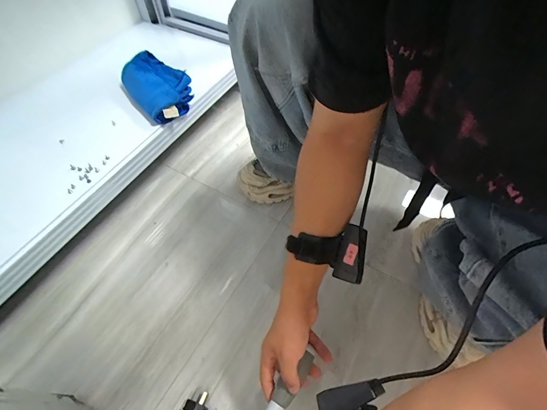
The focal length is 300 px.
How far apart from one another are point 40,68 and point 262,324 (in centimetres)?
73.3

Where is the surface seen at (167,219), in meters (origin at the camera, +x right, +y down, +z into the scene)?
(-0.241, 0.032, 0.696)

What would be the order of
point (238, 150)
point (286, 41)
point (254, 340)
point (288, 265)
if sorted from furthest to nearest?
1. point (238, 150)
2. point (254, 340)
3. point (288, 265)
4. point (286, 41)

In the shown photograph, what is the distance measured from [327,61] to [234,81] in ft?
1.956

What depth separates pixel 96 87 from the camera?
93.5cm

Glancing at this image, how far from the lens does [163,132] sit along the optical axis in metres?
0.670

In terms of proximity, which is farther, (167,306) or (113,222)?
(113,222)

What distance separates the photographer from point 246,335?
55.7 cm

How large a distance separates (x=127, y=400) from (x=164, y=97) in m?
0.568

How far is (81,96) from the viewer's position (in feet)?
2.896

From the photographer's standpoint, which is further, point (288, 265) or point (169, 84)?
point (169, 84)

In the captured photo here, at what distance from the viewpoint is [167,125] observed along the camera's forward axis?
2.209ft

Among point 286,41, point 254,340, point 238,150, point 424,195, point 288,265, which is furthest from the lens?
point 238,150

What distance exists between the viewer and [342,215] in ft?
1.259

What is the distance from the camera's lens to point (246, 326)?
22.26 inches

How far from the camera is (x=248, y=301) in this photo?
59.1 cm

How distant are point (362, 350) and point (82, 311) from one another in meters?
0.529

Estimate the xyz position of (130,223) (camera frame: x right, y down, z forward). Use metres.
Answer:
(-0.327, 0.044, 0.698)

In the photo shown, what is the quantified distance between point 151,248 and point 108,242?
0.101 meters

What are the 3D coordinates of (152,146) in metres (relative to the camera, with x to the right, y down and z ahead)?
(-0.263, -0.127, 0.662)

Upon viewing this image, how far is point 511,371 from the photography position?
213 millimetres

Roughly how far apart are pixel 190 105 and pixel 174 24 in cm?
49.3

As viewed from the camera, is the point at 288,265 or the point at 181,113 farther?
the point at 181,113
